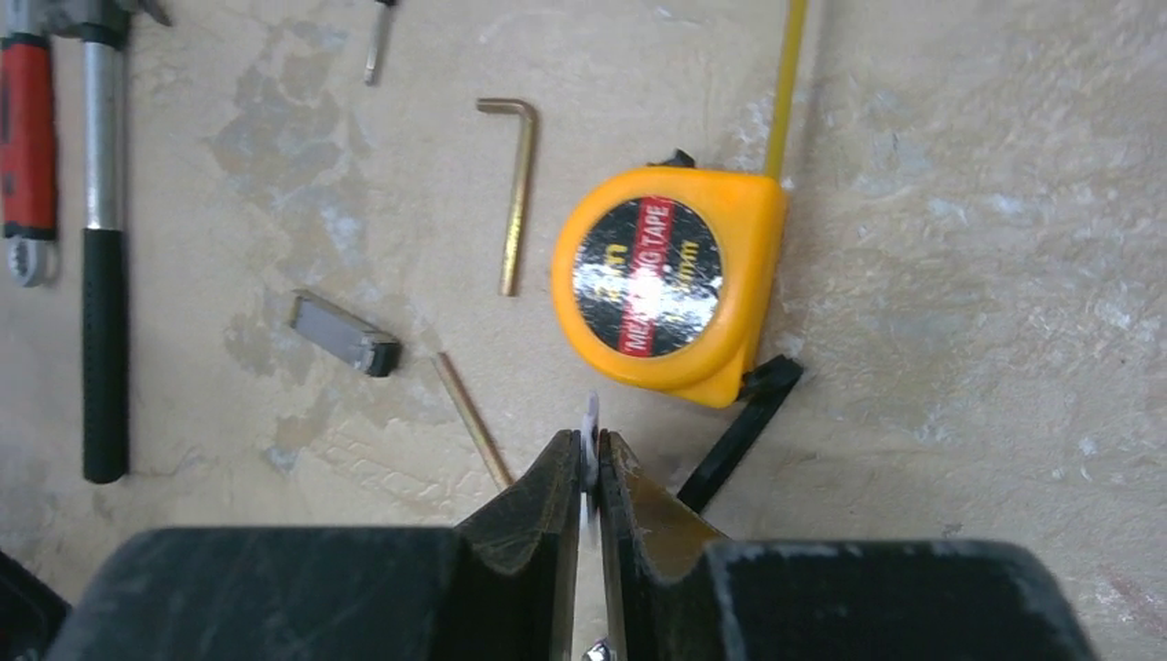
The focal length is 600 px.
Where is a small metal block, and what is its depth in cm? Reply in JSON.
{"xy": [343, 333], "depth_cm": 21.6}
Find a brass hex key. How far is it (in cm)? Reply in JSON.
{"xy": [516, 192], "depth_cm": 18.7}
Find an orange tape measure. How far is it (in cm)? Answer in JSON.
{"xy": [670, 282], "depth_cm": 14.6}
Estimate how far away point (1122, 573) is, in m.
0.125
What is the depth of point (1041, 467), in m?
0.130
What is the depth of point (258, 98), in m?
0.246
